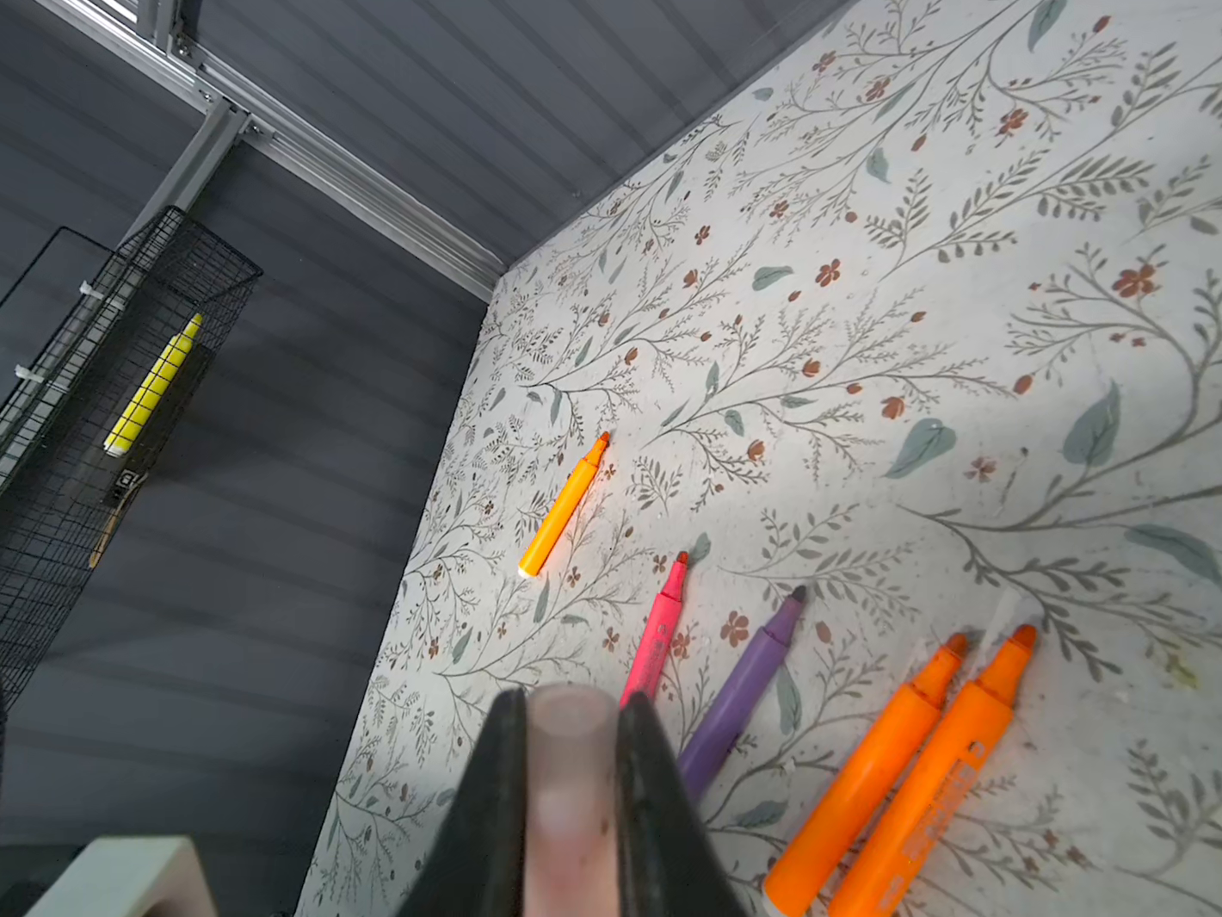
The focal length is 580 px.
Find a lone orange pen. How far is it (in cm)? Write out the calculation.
Pixel: (565, 504)
Opposite edges: (525, 574), (607, 432)
Apparent size = sqrt((607 - 525)**2 + (574 - 432)**2) = 164 px
Physical size ~ 11.9 cm
Distance = focal length * physical size / apparent size = 580 * 11.9 / 164 = 42.1 cm
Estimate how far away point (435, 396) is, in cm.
78.5
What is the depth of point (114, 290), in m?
0.57
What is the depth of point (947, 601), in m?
0.23
